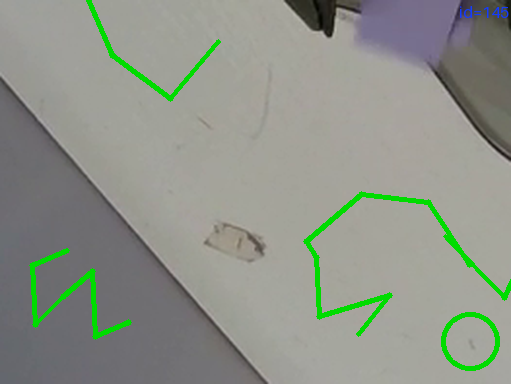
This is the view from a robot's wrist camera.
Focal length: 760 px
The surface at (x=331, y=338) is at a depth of 39.9 cm.
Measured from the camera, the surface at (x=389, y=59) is 28.5 cm away.
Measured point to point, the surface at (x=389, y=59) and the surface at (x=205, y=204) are 12.8 cm apart.
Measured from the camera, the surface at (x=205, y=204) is 37.4 cm away.
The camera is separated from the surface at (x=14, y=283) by 35.6 cm.
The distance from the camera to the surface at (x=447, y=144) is 29.9 cm.
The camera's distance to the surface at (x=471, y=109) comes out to 22.2 cm.
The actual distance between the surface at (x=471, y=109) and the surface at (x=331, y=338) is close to 20.4 cm.
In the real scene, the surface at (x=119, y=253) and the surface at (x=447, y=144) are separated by 18.0 cm, point to point.
